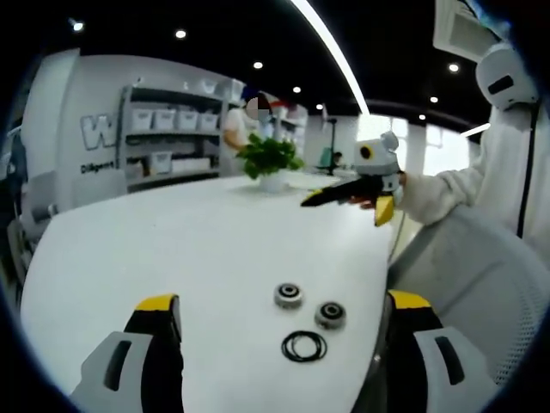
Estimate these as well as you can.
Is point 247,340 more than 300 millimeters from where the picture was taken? No.
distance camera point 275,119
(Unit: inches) 135.5 inches.
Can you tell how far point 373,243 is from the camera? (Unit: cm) 43.6 centimeters.
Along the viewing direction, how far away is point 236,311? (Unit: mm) 218 millimeters.
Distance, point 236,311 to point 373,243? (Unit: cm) 38.0 centimeters.
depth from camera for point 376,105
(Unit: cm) 375.2 centimeters.
